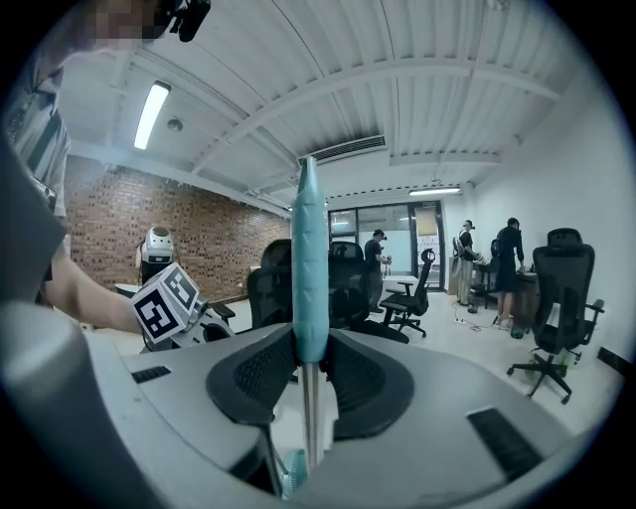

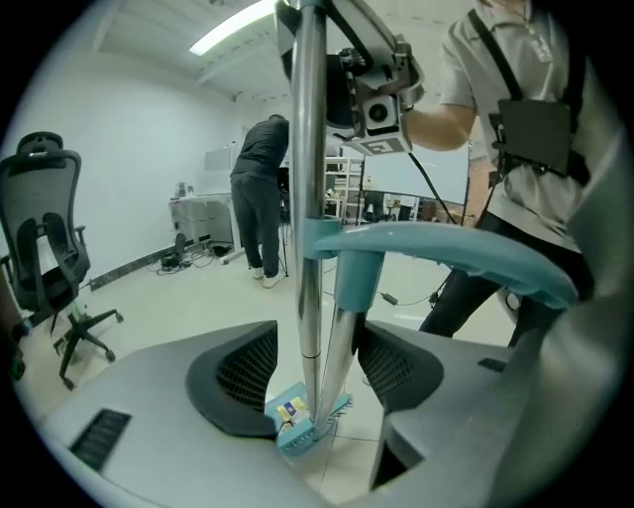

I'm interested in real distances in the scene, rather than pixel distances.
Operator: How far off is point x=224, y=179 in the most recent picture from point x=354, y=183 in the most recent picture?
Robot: about 3.72 m
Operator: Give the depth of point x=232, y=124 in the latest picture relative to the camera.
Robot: about 2.11 m
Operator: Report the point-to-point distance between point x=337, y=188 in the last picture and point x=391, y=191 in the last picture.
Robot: about 2.83 m
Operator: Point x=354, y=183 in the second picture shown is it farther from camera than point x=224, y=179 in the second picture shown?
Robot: yes
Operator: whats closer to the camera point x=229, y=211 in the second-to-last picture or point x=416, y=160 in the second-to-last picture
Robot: point x=416, y=160 in the second-to-last picture
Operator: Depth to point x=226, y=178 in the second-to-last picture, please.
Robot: about 2.88 m
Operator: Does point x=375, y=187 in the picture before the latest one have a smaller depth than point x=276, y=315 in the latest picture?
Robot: no
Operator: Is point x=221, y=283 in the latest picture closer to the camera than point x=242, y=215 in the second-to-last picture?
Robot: yes
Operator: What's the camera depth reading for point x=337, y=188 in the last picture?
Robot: about 4.01 m
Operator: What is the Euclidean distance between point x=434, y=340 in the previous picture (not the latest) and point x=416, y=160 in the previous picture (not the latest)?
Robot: about 2.91 m
